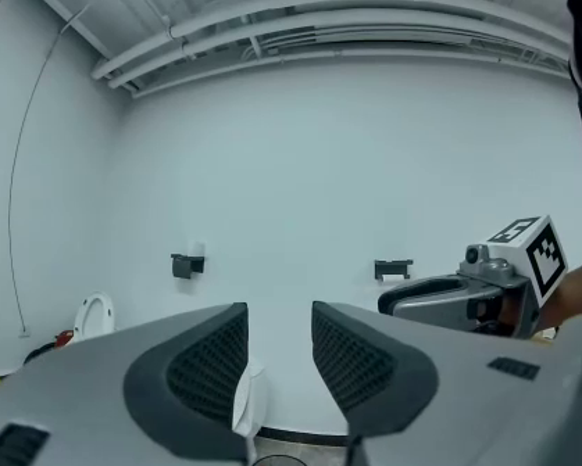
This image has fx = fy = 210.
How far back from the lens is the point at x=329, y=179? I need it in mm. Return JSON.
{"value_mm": 1136}
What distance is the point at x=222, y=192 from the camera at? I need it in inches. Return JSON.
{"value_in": 49.1}
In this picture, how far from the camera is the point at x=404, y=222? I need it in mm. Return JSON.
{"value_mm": 1042}
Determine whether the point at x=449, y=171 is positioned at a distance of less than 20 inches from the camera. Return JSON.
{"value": false}
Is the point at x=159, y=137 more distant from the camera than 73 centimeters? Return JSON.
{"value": true}
